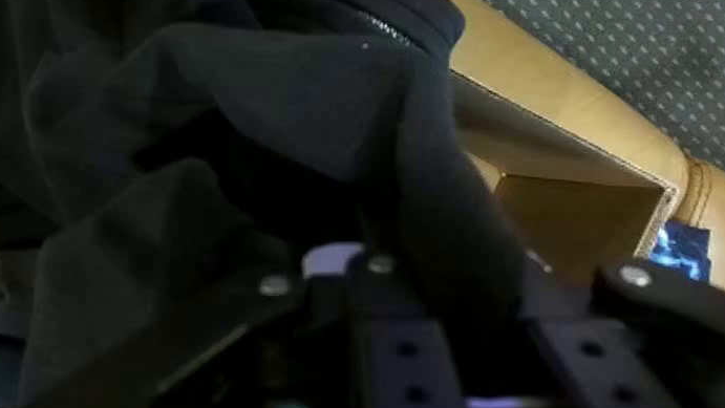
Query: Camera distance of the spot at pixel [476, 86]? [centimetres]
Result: 40.2 centimeters
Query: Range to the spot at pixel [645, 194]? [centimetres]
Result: 43.4 centimeters
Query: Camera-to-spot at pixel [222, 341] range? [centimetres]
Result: 10.6 centimeters
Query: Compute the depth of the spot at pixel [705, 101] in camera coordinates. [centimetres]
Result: 136.0 centimeters
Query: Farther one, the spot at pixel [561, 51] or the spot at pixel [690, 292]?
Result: the spot at pixel [561, 51]
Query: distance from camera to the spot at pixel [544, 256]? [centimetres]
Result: 52.2 centimeters
